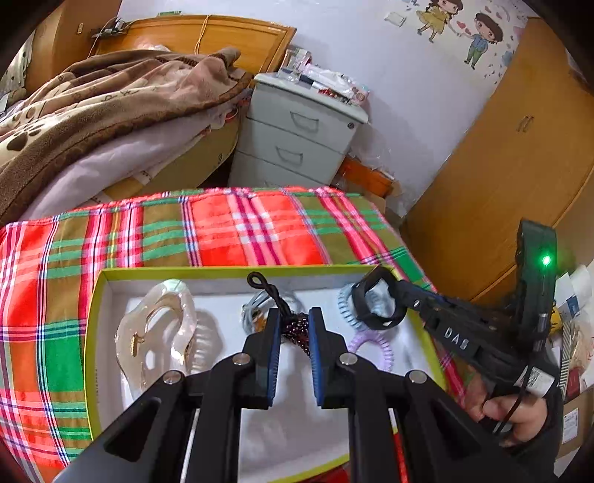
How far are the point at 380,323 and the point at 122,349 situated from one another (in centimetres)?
19.3

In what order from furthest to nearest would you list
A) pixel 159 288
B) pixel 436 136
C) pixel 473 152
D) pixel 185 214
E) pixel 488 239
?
pixel 436 136, pixel 473 152, pixel 488 239, pixel 185 214, pixel 159 288

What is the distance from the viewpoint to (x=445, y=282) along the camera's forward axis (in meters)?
0.806

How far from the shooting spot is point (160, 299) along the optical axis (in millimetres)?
125

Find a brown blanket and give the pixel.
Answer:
(92, 100)

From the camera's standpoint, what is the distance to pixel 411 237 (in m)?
1.199

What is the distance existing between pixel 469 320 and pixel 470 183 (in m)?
1.050

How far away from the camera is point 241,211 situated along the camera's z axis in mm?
234

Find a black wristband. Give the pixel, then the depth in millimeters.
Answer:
(374, 320), 181 millimeters

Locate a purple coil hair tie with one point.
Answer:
(371, 346)

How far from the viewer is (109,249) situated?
0.157m

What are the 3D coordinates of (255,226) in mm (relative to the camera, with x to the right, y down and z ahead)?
(-39, -30, 231)

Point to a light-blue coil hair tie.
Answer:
[345,305]

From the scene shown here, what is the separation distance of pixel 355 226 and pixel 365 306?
15.1cm

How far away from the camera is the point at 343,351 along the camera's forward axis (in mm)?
84

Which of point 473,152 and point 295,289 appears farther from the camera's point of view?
point 473,152

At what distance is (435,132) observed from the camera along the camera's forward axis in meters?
0.944

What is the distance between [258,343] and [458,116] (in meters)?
1.435

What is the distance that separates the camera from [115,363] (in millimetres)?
110

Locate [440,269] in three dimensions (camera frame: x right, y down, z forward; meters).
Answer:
(0.654, 0.063, 0.863)

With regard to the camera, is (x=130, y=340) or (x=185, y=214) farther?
(x=185, y=214)

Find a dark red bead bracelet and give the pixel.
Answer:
(297, 329)
